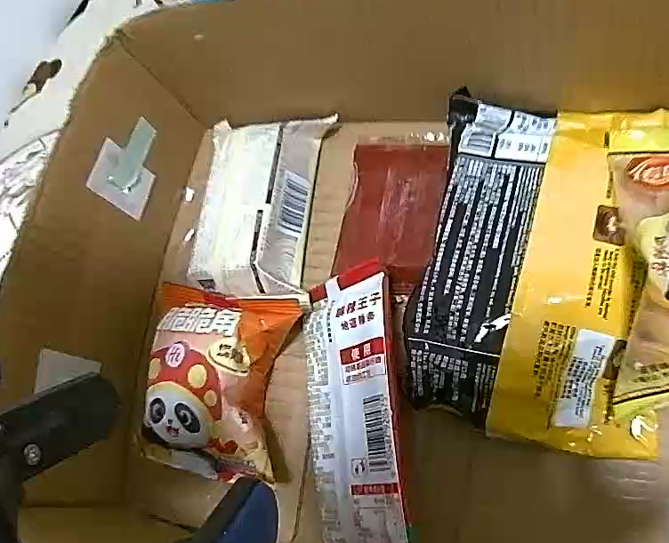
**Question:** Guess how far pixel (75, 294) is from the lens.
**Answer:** ~11.4 inches

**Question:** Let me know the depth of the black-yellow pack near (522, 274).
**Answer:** ~9.2 inches

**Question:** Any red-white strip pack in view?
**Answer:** Yes

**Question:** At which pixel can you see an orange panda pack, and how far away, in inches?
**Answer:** (206, 380), 10.8 inches

